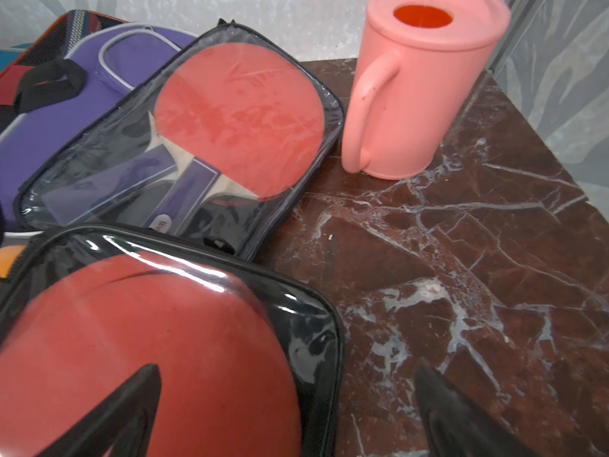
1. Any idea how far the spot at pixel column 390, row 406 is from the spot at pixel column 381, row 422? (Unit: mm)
11 mm
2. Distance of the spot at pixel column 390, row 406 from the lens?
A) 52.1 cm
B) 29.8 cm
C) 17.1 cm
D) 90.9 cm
C
